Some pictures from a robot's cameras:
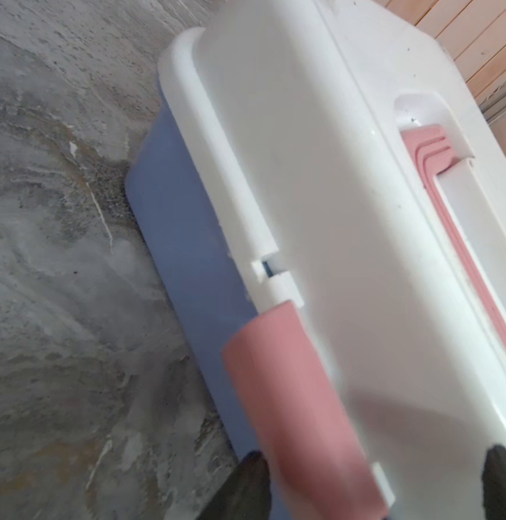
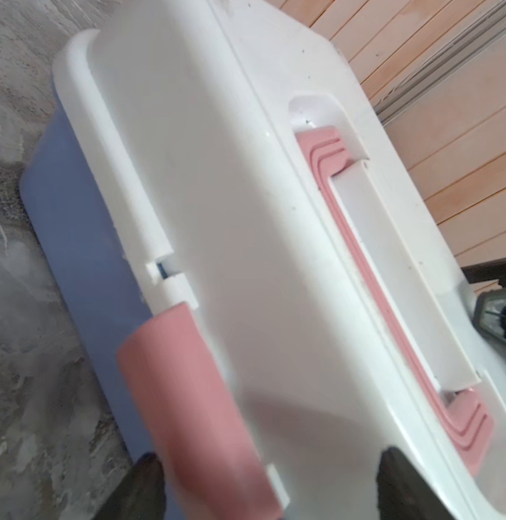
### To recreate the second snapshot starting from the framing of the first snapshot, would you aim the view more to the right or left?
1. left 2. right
2. right

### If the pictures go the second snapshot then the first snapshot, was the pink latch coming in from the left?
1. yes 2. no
1. yes

